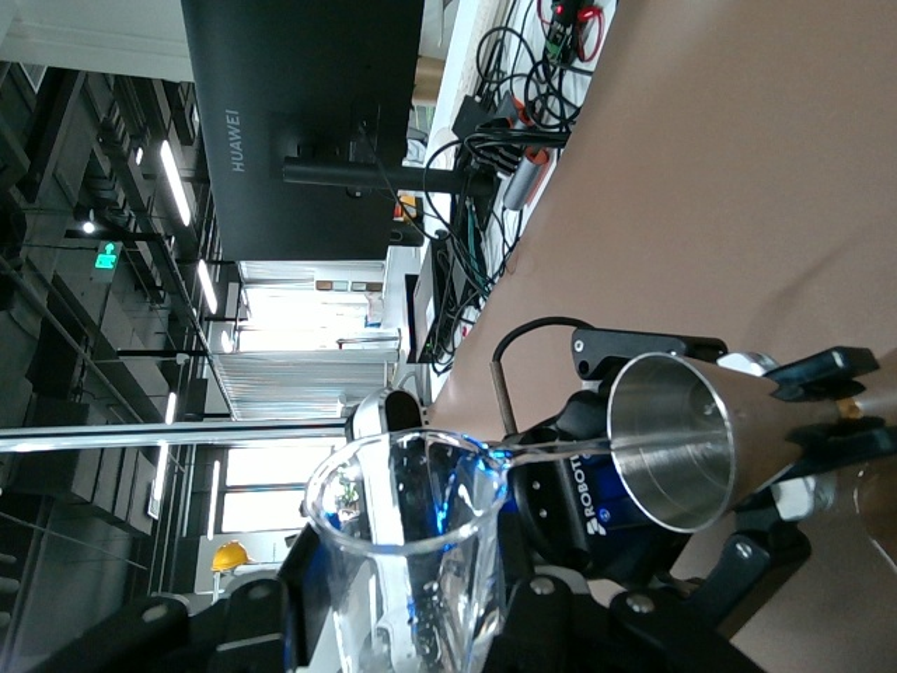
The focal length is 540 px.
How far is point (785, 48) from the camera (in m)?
0.309
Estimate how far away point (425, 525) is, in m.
0.161
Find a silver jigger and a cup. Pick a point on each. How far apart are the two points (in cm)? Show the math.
Silver jigger: at (698, 431), depth ≈ 18.1 cm
Cup: at (402, 505), depth ≈ 16.1 cm
Difference in the image plane ≈ 9.9 cm
Depth difference = 18.1 - 16.1 = 2.0 cm
Total distance = √(difference in the image plane² + depth difference²) = √(9.9² + 2.0²) = 10.1 cm
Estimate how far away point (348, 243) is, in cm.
105.4
